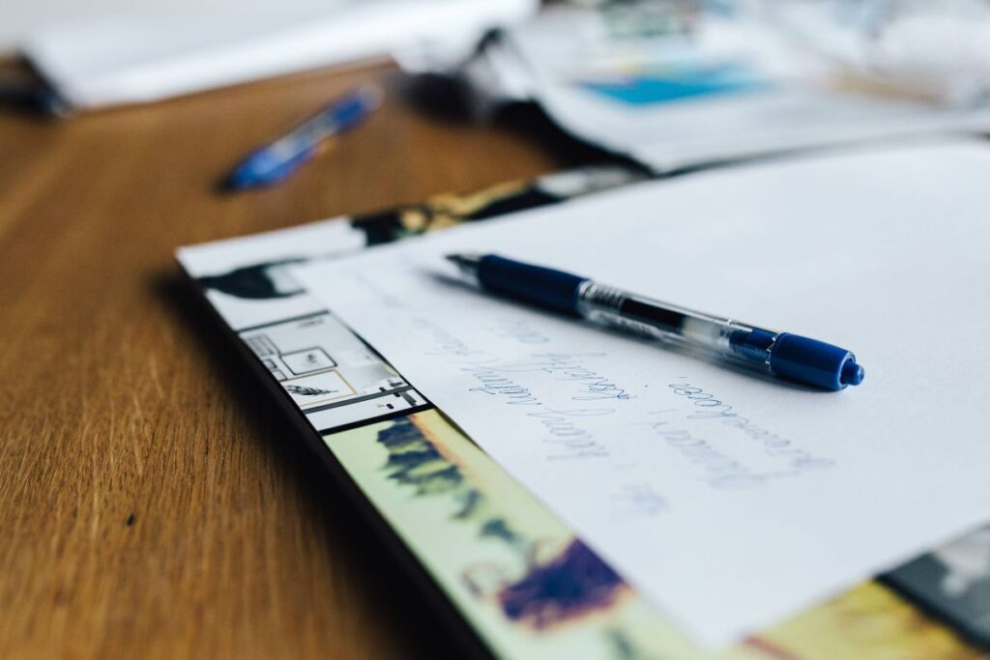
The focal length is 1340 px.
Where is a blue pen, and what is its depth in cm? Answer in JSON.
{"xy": [663, 320], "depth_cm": 39.6}
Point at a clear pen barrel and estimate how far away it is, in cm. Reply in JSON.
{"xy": [676, 324], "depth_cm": 39.3}
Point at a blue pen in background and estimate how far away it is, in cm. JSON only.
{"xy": [304, 139], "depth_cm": 65.2}
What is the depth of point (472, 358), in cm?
40.1
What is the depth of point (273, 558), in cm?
33.9
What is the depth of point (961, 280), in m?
0.420
